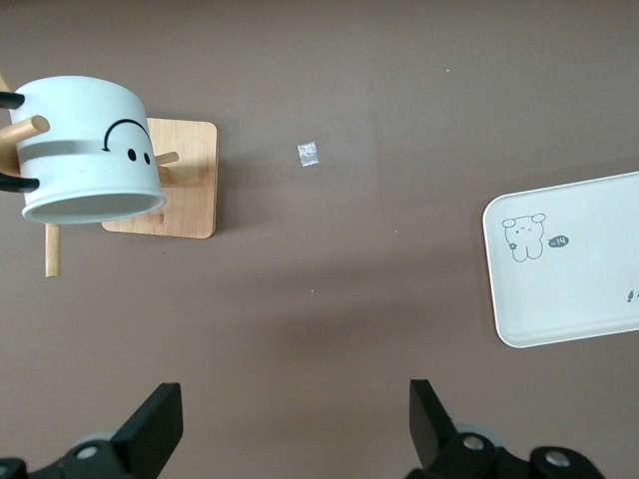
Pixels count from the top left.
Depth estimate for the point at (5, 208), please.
0.555 m
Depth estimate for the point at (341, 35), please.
0.508 m
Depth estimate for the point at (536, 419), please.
0.564 m
